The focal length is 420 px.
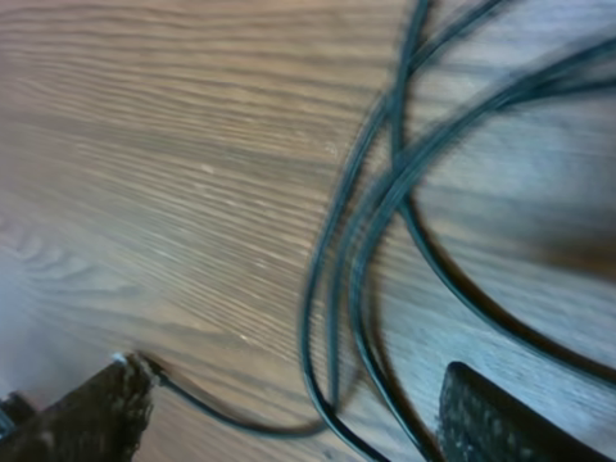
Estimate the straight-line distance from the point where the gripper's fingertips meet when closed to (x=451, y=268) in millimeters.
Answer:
65

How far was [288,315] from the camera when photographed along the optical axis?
6.99 inches

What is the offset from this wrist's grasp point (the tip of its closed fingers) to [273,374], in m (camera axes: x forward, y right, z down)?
(0.096, -0.014, 0.031)

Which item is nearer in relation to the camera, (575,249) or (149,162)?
(575,249)

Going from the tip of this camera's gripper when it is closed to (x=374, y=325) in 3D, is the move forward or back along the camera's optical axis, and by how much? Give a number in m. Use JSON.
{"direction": "forward", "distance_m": 0.059}

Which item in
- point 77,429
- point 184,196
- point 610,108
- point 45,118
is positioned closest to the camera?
point 77,429

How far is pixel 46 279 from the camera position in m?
0.311

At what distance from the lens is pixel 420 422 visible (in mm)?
153

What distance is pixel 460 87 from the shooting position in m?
0.119

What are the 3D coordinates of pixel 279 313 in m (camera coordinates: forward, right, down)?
(0.181, -0.013, 0.036)

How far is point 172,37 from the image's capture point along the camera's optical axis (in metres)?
0.177

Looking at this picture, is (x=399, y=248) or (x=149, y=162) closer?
(x=399, y=248)

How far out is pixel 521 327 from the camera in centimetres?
12.5

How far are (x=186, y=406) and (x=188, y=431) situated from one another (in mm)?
19

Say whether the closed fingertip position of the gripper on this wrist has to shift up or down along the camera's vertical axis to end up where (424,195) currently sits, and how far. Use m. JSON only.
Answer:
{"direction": "up", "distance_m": 0.045}

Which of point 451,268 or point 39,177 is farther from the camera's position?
point 39,177

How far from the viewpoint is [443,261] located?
0.133 metres

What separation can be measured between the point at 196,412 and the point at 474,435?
7.66 inches

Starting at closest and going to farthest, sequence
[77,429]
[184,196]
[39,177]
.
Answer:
[77,429]
[184,196]
[39,177]

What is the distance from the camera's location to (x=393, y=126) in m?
0.132

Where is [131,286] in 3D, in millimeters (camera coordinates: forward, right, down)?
(244, -104, 33)

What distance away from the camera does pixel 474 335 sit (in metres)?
0.134

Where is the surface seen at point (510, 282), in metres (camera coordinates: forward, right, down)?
(0.124, 0.060, 0.015)

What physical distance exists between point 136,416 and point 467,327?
0.100 metres

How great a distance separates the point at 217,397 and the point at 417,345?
12.4 cm

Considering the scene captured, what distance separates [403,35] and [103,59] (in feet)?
0.524

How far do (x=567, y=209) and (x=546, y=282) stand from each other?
22 millimetres
